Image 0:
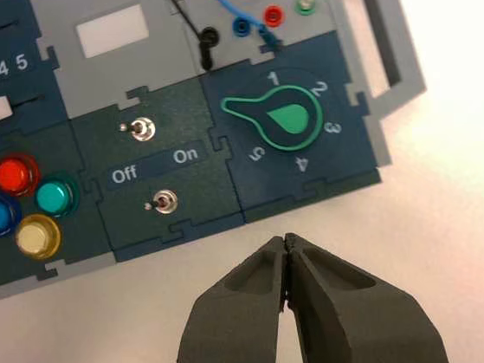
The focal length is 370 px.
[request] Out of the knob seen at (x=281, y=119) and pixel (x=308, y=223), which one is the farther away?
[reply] Pixel (x=308, y=223).
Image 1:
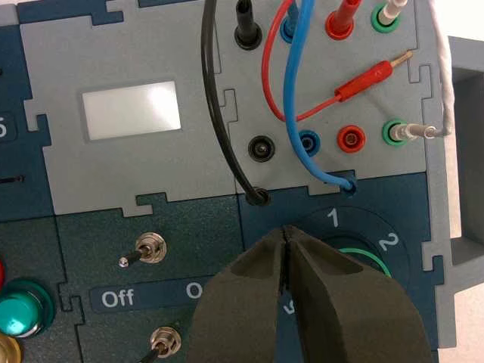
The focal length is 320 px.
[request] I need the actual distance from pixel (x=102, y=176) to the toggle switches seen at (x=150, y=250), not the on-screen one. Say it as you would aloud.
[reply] Five centimetres.
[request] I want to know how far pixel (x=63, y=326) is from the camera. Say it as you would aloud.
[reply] Nineteen centimetres.
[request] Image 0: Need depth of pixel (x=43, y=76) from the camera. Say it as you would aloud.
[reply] Twenty-seven centimetres.
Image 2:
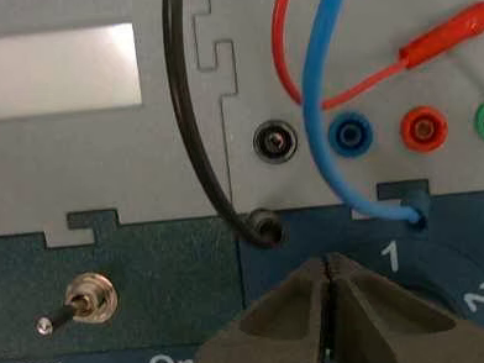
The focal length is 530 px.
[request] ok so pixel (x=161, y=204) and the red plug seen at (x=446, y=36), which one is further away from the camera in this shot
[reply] Pixel (x=161, y=204).
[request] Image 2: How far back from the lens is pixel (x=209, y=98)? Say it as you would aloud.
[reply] Sixteen centimetres.
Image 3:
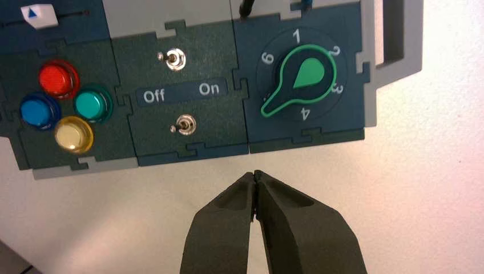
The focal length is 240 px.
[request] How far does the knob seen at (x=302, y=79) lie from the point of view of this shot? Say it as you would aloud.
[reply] Eighteen centimetres.
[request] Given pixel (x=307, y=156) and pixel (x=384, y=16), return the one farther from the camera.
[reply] Pixel (x=307, y=156).
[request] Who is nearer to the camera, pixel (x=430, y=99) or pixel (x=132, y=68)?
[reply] Pixel (x=132, y=68).
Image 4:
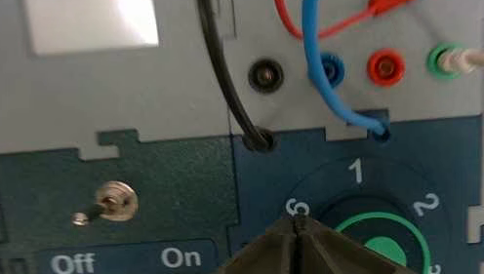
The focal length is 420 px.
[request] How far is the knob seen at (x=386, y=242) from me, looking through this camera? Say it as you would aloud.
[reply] Fifteen centimetres.
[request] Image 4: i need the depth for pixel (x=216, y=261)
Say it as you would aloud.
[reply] Seventeen centimetres.
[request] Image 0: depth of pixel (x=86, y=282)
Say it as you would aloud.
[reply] Thirty-seven centimetres.
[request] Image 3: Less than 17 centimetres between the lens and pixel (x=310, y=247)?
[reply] Yes.
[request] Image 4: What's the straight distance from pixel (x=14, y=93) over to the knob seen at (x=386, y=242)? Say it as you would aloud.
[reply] Sixteen centimetres.
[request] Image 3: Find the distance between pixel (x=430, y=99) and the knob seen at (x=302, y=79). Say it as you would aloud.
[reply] Twenty-one centimetres.
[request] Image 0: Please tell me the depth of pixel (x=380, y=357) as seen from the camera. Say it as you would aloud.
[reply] Seven centimetres.
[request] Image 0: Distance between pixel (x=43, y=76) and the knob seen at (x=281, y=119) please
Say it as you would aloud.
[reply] Eighteen centimetres.
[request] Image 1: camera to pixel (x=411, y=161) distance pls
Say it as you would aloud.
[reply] Sixteen centimetres.
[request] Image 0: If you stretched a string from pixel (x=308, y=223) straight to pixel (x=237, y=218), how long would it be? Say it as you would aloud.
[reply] Ten centimetres.
